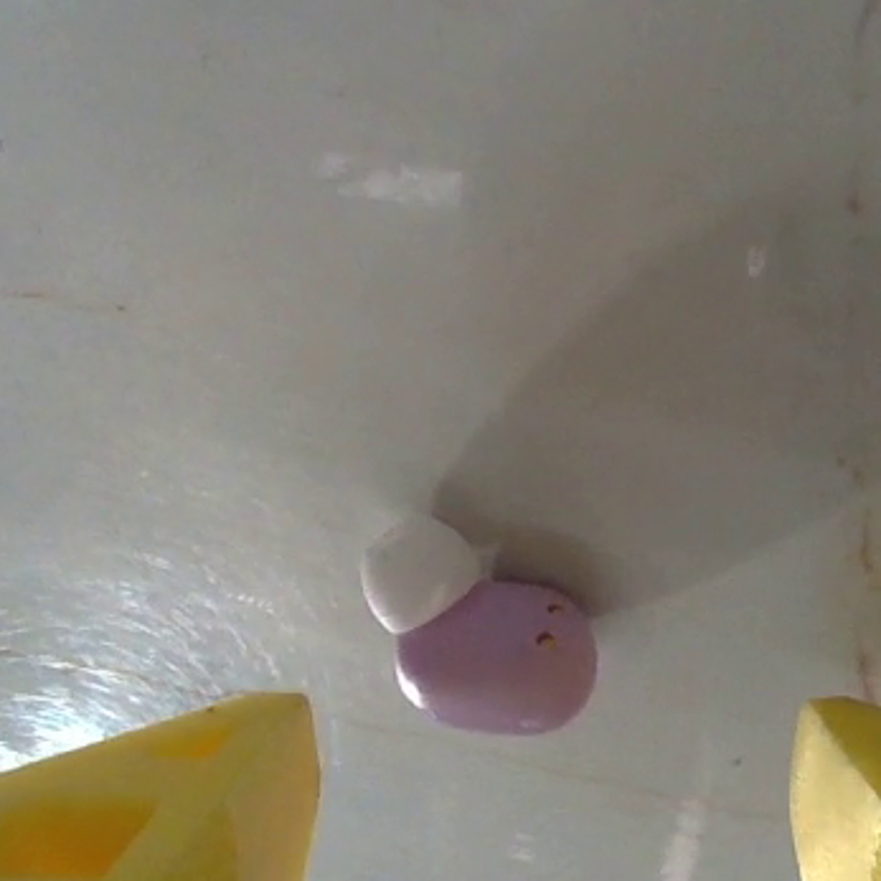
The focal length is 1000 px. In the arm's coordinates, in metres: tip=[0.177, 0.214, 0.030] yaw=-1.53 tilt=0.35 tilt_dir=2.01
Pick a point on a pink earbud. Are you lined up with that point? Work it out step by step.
Pink earbud: pixel (491, 653)
Where the gripper would land: (589, 655)
Gap right in the image ≈ -0.009 m
Gap up in the image ≈ 0.000 m
Image right, in the arm's axes = (cos(yaw), sin(yaw)) = (cos(-1.53), sin(-1.53)) = (0.041, -0.999)
Image up, in the arm's axes = (-sin(yaw), cos(yaw)) = (0.999, 0.041)
Move = gap right × image right + gap up × image up = -0.009 × (0.041, -0.999) + 0.000 × (0.999, 0.041) = (0.000, 0.009) m
Target = tip + move = (0.177, 0.214) + (0.000, 0.009) = (0.177, 0.223) m
Length of the move = √(0.000² + 0.009²) = 0.009 m
Lined up (within 0.02 m)? 0.009 < 0.02, so yes
